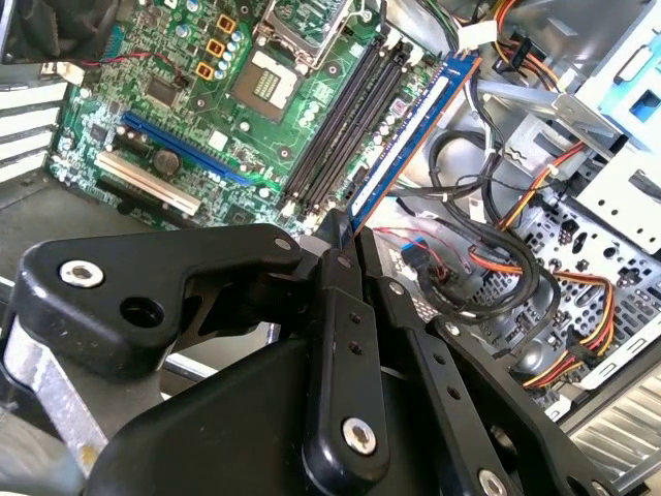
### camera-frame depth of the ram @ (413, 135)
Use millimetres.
Depth: 141 millimetres.

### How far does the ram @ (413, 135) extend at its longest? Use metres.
I'd put the ram @ (413, 135) at 0.068 metres.

